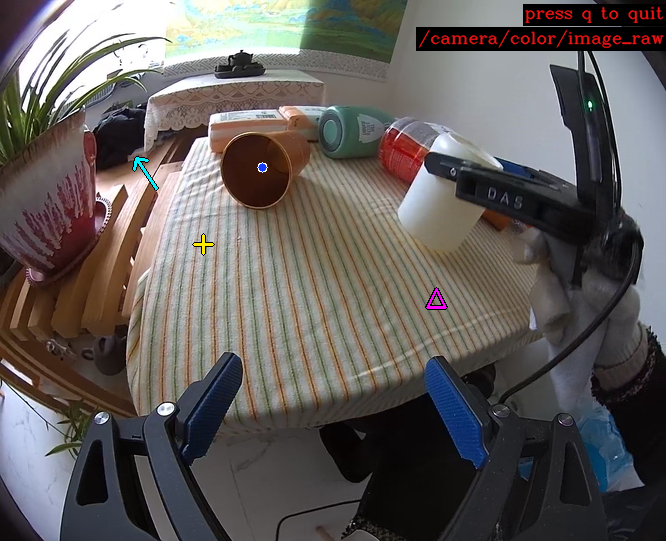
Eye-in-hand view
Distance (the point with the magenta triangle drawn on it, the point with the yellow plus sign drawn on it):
197 millimeters
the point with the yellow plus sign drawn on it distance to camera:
192 millimeters
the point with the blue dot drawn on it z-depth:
252 millimeters
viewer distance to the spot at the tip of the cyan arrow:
835 millimeters
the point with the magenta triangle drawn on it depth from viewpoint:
200 millimeters
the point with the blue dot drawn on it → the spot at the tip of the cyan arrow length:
1144 millimeters
